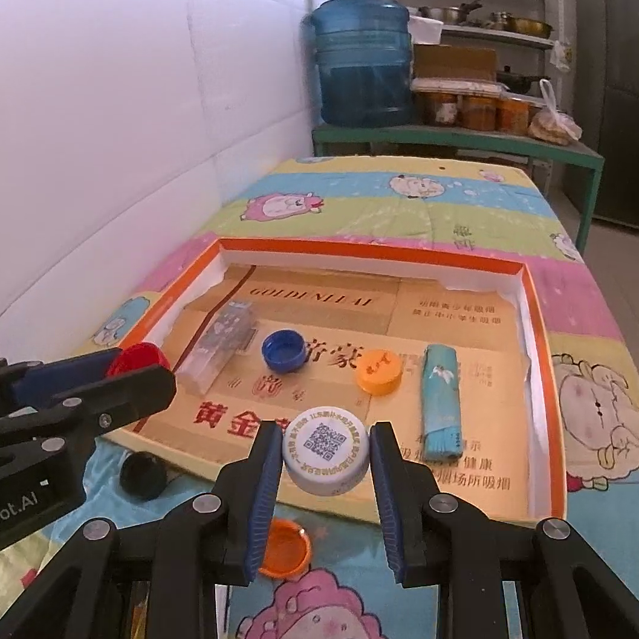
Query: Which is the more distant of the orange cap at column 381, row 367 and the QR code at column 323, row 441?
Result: the orange cap
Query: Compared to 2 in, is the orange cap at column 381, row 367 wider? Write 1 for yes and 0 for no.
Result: 0
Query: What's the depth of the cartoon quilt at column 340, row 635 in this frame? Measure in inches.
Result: 5 in
